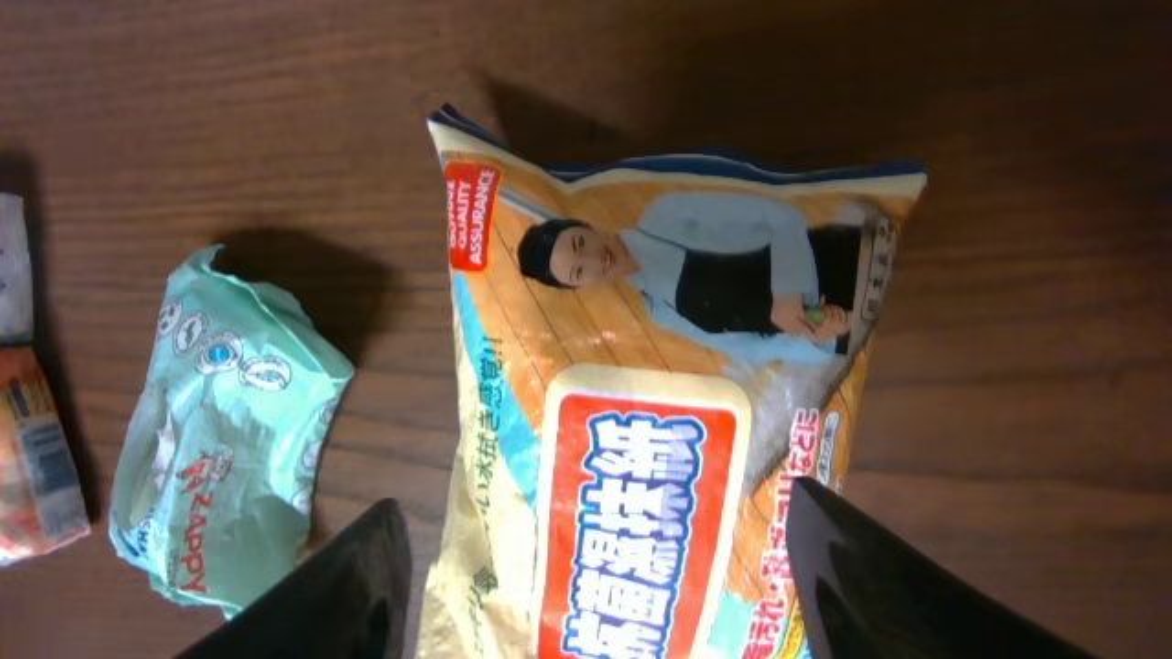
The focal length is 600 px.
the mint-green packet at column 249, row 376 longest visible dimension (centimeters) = 9.9
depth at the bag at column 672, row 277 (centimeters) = 13.6
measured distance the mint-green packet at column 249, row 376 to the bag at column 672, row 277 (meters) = 0.126
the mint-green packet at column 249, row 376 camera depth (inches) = 6.8
